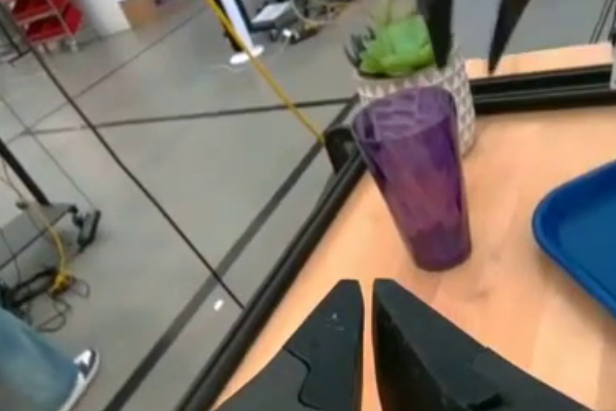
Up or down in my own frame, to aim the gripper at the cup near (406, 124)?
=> down
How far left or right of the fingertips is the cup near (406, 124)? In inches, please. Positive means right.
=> 2.3
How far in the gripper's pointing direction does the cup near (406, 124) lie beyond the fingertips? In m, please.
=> 0.384
